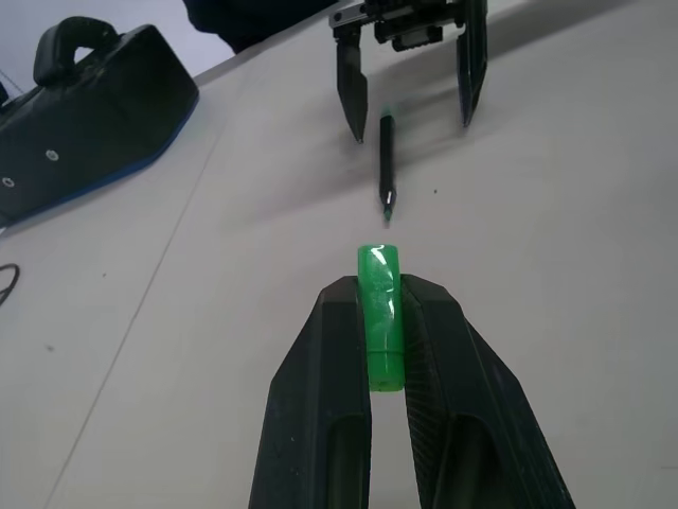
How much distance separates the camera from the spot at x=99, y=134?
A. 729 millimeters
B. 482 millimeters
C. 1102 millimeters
B

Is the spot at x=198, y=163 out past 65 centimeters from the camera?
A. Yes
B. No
B

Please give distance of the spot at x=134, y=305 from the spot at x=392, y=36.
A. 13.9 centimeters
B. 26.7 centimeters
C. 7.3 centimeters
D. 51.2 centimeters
B

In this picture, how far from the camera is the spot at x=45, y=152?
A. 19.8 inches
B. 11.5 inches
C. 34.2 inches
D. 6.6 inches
A

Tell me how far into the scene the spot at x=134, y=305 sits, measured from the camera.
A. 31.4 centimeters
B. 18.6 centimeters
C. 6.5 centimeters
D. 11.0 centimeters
A

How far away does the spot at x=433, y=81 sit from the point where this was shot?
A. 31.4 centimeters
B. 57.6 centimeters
A

